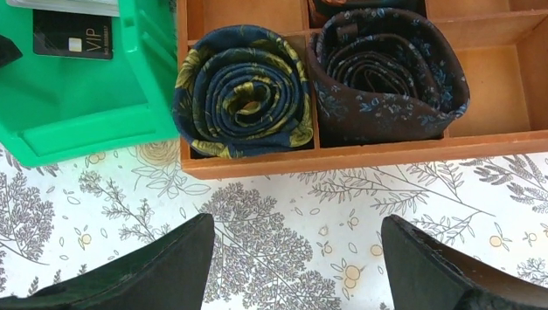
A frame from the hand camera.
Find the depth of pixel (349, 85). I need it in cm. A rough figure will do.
That's 26 cm.
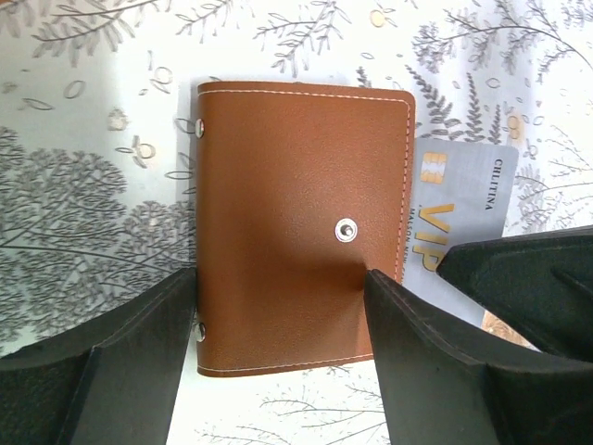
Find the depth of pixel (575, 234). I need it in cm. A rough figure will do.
That's 13 cm.
